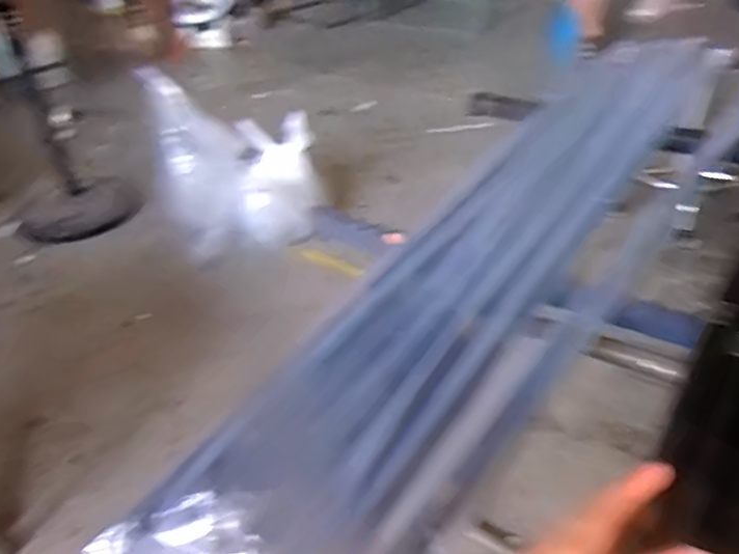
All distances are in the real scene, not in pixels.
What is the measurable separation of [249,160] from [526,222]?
1.062 m

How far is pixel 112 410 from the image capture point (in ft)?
4.142

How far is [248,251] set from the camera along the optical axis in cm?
161.6

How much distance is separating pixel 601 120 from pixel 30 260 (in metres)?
1.392

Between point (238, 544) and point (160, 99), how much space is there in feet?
4.127

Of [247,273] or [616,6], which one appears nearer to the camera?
[247,273]

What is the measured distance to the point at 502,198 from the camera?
775 mm

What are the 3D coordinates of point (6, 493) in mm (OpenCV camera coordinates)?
(-677, 404, 1144)

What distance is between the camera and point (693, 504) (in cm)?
40.2

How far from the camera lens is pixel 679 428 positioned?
1.480ft

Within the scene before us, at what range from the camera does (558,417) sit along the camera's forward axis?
1181mm

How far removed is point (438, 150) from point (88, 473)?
4.022 feet

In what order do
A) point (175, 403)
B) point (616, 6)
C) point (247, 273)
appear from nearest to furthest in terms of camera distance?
point (175, 403), point (247, 273), point (616, 6)

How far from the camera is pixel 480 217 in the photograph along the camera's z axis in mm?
738

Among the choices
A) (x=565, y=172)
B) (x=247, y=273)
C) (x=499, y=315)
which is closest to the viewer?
(x=499, y=315)

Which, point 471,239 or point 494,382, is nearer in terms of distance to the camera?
point 494,382

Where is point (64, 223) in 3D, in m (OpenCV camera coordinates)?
(-0.863, -0.151, 1.736)

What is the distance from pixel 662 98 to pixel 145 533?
988 mm

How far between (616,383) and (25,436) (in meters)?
1.136

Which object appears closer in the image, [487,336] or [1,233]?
[487,336]

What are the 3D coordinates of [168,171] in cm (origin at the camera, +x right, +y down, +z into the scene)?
(-51.9, -27.3, 158.4)

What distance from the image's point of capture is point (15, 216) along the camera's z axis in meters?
1.760

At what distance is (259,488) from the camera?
18.44 inches
